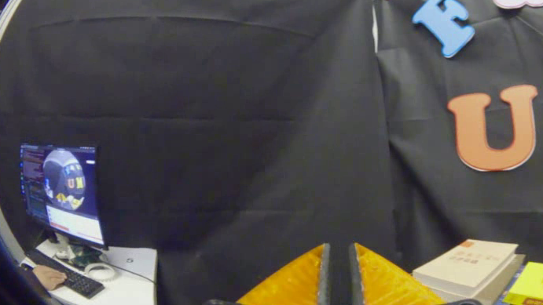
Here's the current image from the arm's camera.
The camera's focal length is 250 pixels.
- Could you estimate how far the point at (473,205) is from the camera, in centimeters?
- Around 65.4 centimeters
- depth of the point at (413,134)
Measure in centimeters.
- Around 91.8 centimeters
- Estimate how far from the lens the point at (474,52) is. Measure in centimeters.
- Around 63.6 centimeters
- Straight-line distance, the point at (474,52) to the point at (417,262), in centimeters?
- Around 102.5 centimeters
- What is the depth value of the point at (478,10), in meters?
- Around 0.560 meters
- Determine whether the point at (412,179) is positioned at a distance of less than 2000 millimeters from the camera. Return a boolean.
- True
